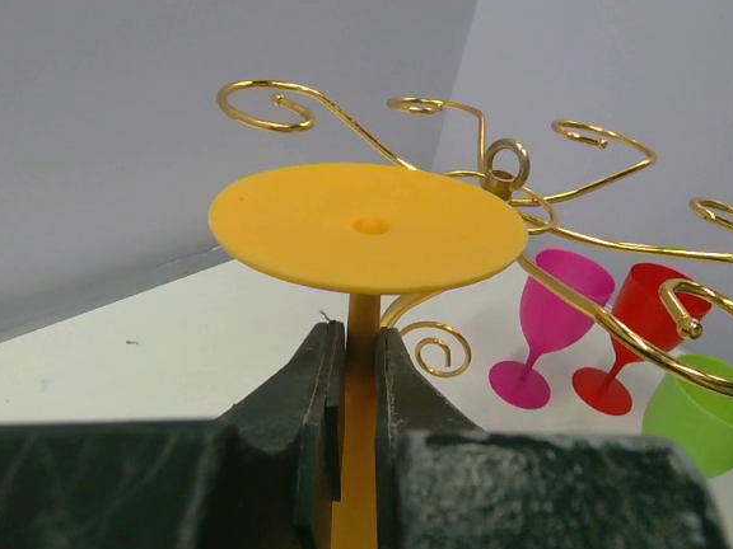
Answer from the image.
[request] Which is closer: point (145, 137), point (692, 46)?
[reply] point (145, 137)
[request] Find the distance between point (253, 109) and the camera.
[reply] 61.7 centimeters
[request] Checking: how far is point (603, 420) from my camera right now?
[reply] 56.1 centimeters
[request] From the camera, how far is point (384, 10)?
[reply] 68.1 centimeters
